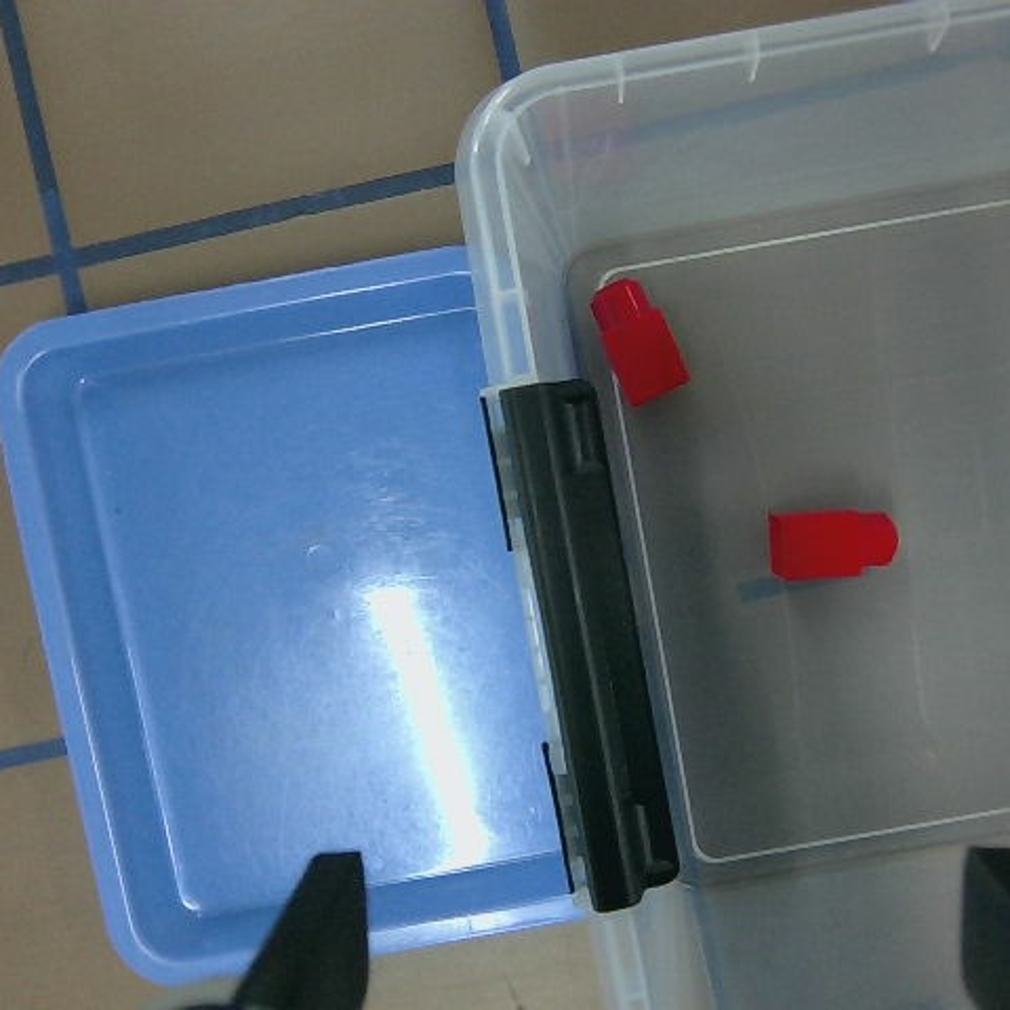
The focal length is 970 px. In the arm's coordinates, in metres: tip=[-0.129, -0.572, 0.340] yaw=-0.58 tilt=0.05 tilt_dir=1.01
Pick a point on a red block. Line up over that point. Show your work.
Red block: at (642, 352)
Going straight down, the gripper lands at: (632, 650)
Error right in the image ≈ 0.010 m
Error up in the image ≈ 0.114 m
Image right, in the arm's axes = (cos(yaw), sin(yaw)) = (cos(-0.58), sin(-0.58)) = (0.836, -0.548)
Image up, in the arm's axes = (-sin(yaw), cos(yaw)) = (0.548, 0.836)
Move = error right × image right + error up × image up = 0.010 × (0.836, -0.548) + 0.114 × (0.548, 0.836) = (0.071, 0.090) m
Goal = tip + move = (-0.129, -0.572) + (0.071, 0.090) = (-0.058, -0.482) m
Length of the move = √(0.071² + 0.090²) = 0.115 m
Lined up to begin with (within 0.02 m)? 0.115 ≥ 0.02, so no
